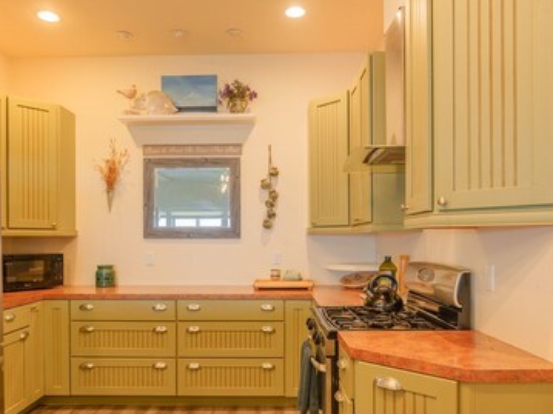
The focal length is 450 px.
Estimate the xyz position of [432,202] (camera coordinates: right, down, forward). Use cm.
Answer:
(57, -1, 170)

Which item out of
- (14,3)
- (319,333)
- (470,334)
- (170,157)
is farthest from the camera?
(170,157)

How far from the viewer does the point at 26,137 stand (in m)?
3.41

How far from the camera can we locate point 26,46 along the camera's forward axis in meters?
3.73

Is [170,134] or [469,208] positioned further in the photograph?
[170,134]

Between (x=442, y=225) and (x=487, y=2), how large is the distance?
0.73 metres

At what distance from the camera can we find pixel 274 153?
3887 mm

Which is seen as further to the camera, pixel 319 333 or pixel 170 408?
pixel 170 408

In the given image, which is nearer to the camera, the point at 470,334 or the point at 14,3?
the point at 470,334

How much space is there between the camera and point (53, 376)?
3.11 meters

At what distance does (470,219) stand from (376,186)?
139cm

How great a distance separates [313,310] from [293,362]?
0.56 metres

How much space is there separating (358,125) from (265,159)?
1220 millimetres

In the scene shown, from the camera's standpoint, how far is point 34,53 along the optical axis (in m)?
3.85

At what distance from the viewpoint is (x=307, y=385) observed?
2424 millimetres

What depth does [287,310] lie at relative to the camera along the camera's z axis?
3200mm

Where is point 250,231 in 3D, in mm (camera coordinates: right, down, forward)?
(-227, 219, 3839)

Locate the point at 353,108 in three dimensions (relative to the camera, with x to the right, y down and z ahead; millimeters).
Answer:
(488, -621, 2990)

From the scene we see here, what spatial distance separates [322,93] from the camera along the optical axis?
12.9 feet

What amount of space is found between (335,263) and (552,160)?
2.52m

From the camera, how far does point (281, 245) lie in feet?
12.6

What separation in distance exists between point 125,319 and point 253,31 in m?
2.34

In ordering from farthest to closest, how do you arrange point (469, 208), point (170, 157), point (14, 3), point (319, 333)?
point (170, 157)
point (14, 3)
point (319, 333)
point (469, 208)
